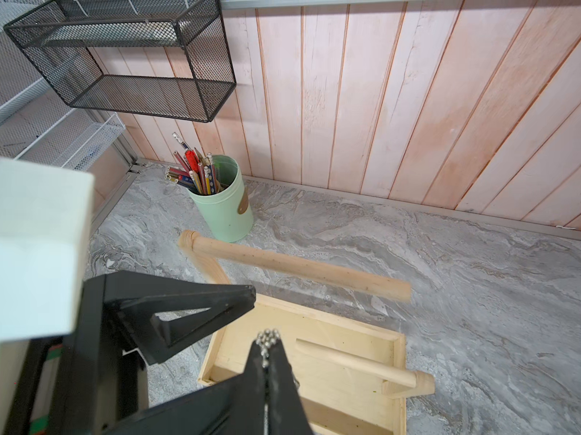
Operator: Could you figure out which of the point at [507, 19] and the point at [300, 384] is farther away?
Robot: That would be the point at [300, 384].
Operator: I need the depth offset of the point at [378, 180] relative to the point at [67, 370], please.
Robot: The gap is 480 mm.
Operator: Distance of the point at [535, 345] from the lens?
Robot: Approximately 422 mm.
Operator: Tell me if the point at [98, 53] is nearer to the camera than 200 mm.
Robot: No
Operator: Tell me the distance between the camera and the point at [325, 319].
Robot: The point at [325, 319] sits about 443 mm away.
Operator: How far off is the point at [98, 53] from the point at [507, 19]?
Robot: Looks like 713 mm.
